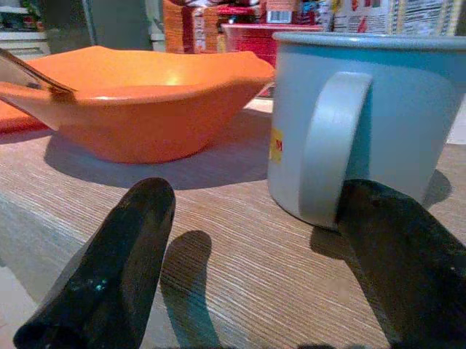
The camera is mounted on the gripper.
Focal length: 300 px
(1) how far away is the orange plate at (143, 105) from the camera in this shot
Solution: 123mm
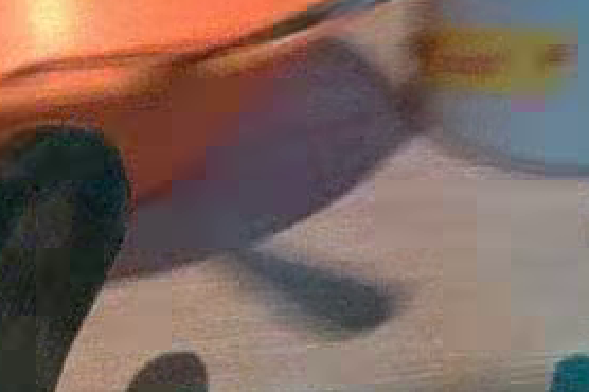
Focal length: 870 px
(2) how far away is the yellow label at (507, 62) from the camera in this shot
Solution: 207mm
